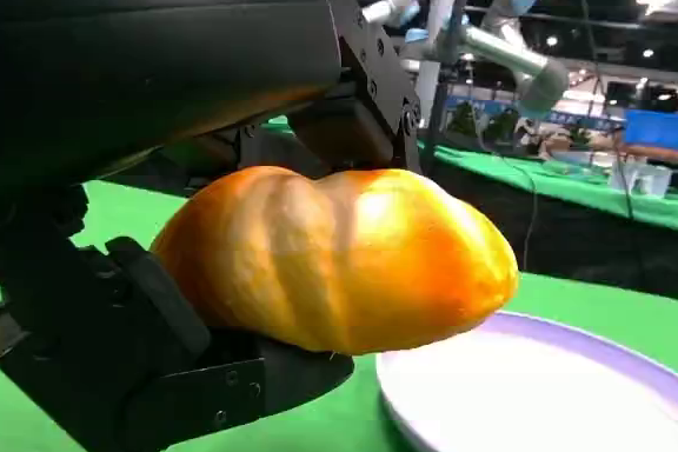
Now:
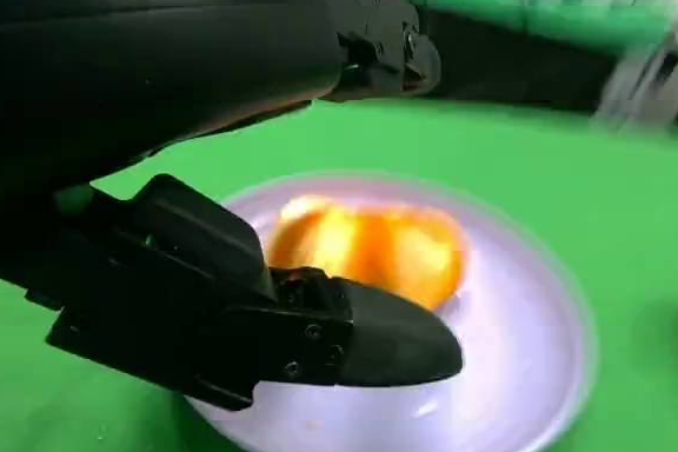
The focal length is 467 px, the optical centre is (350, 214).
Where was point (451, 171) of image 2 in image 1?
[589, 323]
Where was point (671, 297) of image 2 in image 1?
out of view
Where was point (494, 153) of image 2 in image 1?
[628, 313]
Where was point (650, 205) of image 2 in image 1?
out of view
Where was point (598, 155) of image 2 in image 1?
out of view
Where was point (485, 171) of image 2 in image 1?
[623, 326]
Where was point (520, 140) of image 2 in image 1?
[651, 306]
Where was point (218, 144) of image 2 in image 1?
hidden
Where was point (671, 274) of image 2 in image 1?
out of view
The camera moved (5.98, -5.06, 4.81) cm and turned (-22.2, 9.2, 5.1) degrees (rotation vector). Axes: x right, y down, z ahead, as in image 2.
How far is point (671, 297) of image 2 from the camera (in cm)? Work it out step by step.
Match in image 1: out of view, so can't triangulate
Estimated depth ≈ 28.1 cm
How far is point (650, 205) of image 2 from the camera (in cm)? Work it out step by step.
Match in image 1: out of view, so can't triangulate
Estimated depth ≈ 38.8 cm
